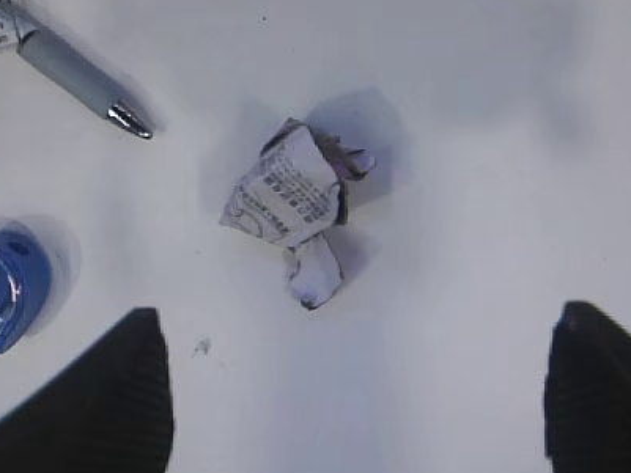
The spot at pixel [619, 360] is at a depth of 9.7 centimetres.
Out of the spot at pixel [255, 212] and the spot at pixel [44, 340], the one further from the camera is the spot at pixel [44, 340].
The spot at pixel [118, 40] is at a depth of 28.2 centimetres.
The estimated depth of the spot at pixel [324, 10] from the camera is 26.5 centimetres.
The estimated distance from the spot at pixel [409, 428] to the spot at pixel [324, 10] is 15.4 centimetres.
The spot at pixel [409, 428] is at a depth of 28.9 centimetres.
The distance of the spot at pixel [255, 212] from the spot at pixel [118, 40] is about 8.3 centimetres.
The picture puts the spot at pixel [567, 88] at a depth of 25.4 centimetres.
